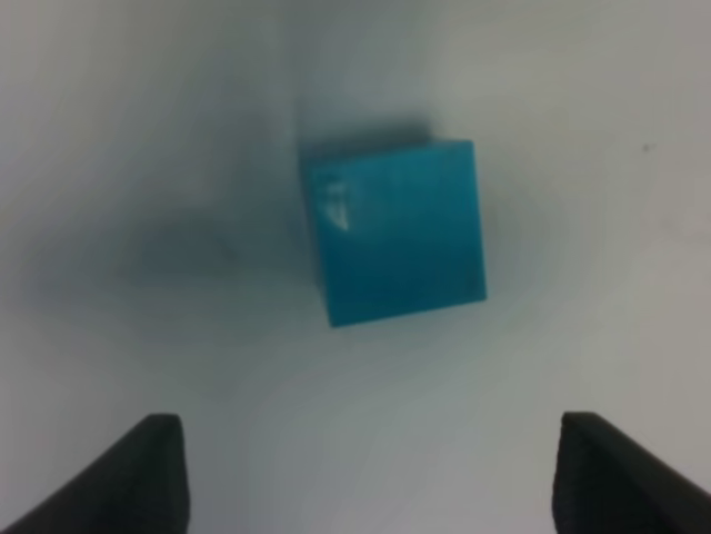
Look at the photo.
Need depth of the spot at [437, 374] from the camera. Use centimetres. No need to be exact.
roughly 23cm
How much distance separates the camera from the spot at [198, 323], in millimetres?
roughly 214mm
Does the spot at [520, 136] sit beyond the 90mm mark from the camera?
yes
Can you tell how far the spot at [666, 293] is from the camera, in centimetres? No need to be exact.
roughly 24cm
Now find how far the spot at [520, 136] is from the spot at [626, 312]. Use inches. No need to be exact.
roughly 3in
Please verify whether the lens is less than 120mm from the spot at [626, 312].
no
